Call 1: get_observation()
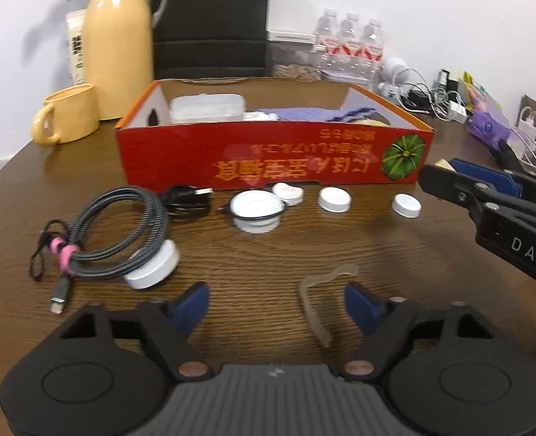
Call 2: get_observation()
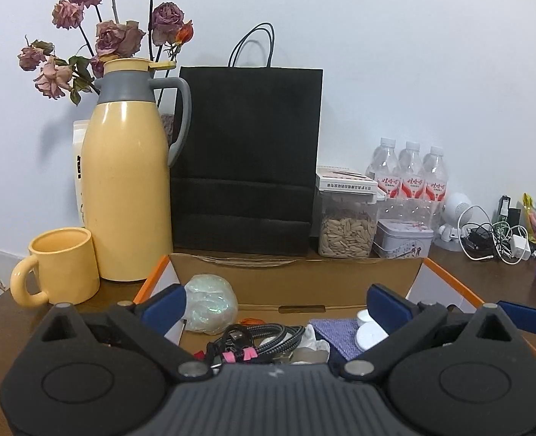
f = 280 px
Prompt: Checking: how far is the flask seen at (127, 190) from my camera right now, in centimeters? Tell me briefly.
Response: Around 33.8 centimetres.

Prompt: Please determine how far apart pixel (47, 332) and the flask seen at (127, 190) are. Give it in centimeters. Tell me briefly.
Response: Around 30.3 centimetres, point to point.

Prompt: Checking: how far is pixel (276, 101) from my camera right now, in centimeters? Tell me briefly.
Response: Roughly 44.1 centimetres.

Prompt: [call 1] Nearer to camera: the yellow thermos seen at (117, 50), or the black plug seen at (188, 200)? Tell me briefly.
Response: The black plug is the nearer one.

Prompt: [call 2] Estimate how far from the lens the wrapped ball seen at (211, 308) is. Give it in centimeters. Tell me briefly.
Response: I'd say 25.9 centimetres.

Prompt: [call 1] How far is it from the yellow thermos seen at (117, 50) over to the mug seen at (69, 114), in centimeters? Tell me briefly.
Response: That's roughly 13.7 centimetres.

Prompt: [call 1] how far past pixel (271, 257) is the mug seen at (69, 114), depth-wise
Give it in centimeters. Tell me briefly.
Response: The mug seen at (69, 114) is 13.3 centimetres farther back.

